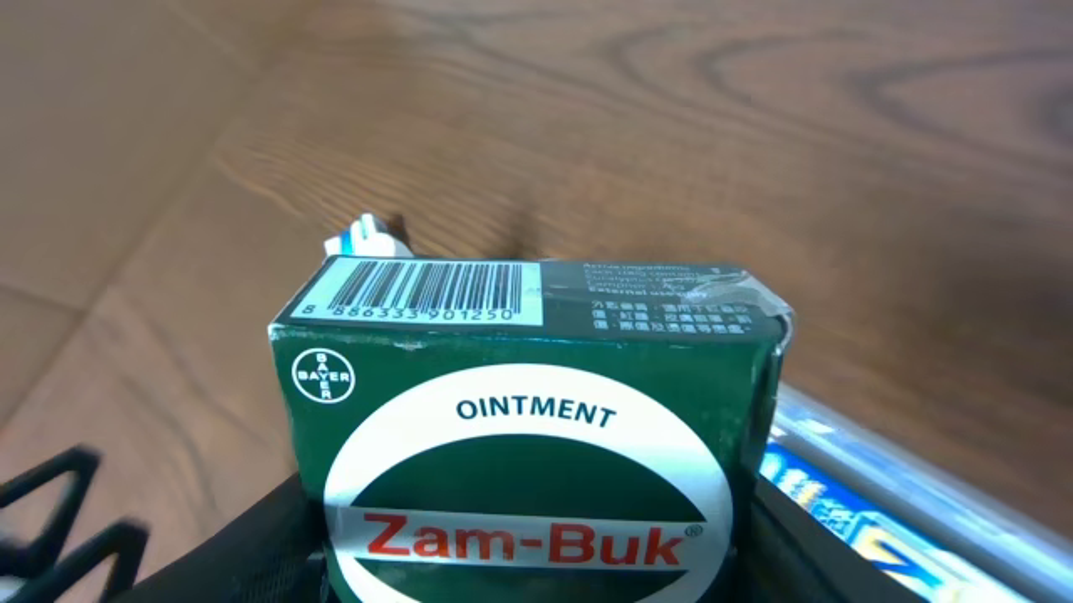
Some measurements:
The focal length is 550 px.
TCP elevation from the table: 9 inches
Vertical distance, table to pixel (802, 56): 0 inches
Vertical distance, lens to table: 12 inches
